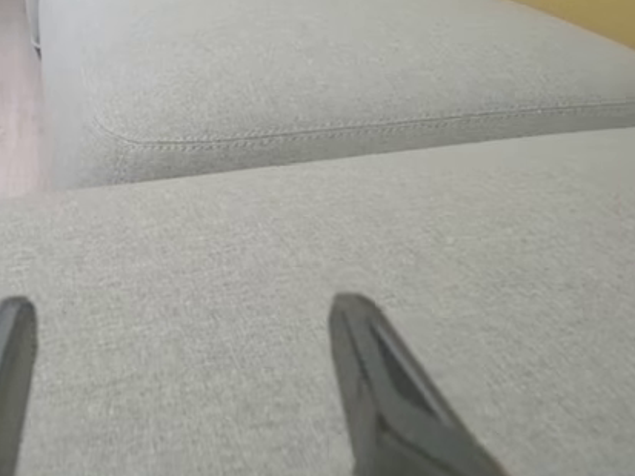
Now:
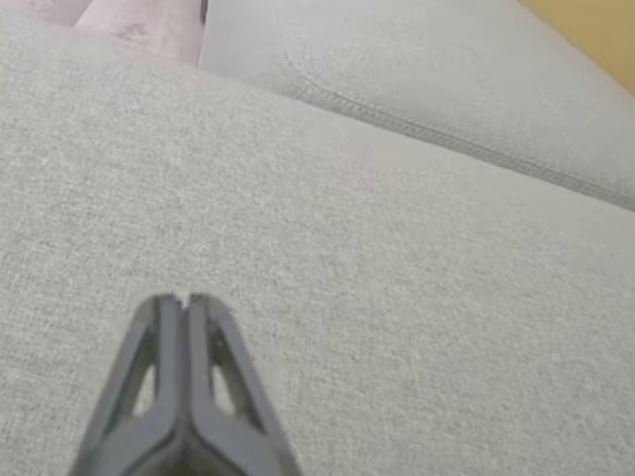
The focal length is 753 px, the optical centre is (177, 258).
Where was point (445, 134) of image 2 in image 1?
[298, 133]
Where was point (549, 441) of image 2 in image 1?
out of view
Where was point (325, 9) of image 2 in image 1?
[125, 49]
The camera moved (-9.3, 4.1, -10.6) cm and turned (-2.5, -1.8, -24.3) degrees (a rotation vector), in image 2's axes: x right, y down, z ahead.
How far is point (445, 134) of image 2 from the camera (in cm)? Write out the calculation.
Same point in image 1: (298, 133)
Lens distortion: small
With the camera's turn undone = (298, 133) rotated by (2.5, 1.8, 24.3) degrees = (371, 166)
Parallax in x = 371 - 445 = -74 px
Pixels from centre = 371 - 177 = 194 px
Depth = (focal length * move right - pixels from centre * move ahead) / parallax = (753 * (-9.3) - 194 * (-10.6)) / (-74) = (-7002.9 - (-2056.4)) / (-74) = -4946.5 / (-74) = 66.8 cm
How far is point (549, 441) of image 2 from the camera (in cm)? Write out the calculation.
Same point in image 1: out of view, so can't triangulate
Estimated depth ≈ 25.5 cm
